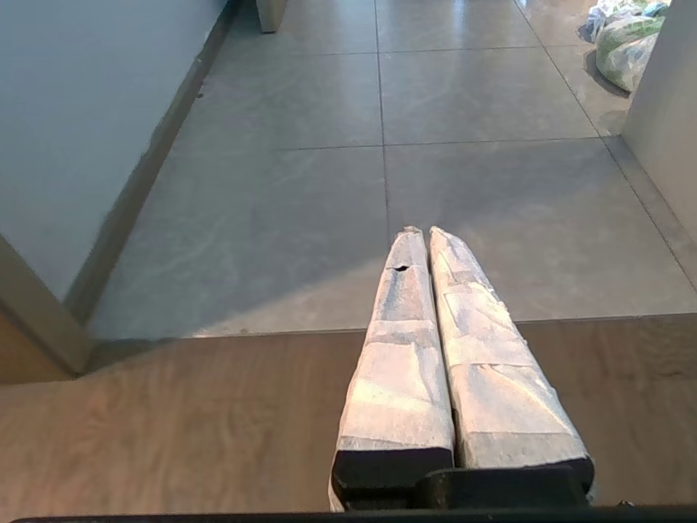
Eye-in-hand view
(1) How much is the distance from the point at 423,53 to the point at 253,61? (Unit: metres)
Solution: They're about 0.617 m apart.
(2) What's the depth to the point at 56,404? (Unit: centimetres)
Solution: That's 83.6 cm.
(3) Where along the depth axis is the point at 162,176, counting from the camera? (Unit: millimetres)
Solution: Estimated at 1272 mm.
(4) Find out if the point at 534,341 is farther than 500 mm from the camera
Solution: yes
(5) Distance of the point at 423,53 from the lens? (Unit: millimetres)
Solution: Looks like 1703 mm.
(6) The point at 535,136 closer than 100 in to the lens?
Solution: yes
